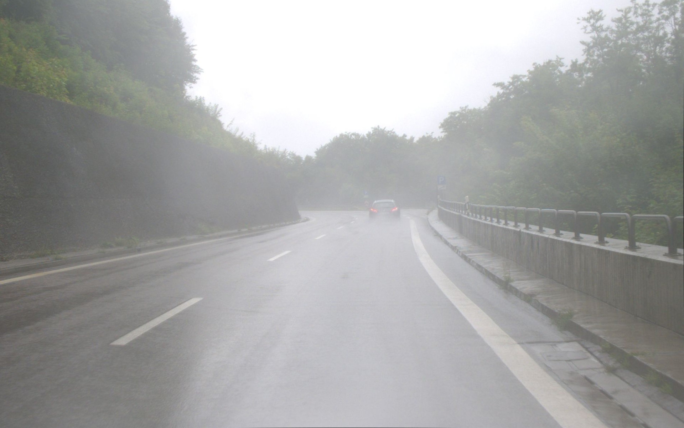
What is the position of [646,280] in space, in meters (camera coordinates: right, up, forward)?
(3.37, -0.78, 13.42)

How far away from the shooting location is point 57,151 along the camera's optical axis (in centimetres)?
3386

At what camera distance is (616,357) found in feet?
36.7

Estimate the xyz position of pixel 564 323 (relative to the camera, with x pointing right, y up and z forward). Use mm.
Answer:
(2580, -1294, 13990)

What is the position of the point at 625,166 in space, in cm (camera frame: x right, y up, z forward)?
(1122, 171, 4789)

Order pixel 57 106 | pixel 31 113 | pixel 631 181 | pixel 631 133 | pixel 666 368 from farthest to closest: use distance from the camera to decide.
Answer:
pixel 631 133, pixel 631 181, pixel 57 106, pixel 31 113, pixel 666 368

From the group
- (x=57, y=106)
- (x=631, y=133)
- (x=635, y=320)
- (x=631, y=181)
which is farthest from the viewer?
(x=631, y=133)

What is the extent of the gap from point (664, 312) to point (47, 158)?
77.3 feet

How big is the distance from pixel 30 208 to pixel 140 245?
7.96m

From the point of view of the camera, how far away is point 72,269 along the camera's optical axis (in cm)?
2651

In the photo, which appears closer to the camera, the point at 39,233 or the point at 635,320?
the point at 635,320

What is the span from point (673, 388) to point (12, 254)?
20.4 meters

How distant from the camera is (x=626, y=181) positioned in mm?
47649

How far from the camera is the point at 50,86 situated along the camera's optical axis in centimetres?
3852

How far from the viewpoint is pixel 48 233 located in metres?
30.6

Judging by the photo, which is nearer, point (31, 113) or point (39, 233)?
point (39, 233)

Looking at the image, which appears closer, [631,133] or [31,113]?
[31,113]

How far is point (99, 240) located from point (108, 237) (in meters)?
1.15

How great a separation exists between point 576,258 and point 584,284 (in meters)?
0.50

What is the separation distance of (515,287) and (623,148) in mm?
29958

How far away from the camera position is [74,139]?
36.5 metres

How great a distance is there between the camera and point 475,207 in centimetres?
4039

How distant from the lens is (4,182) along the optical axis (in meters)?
28.6
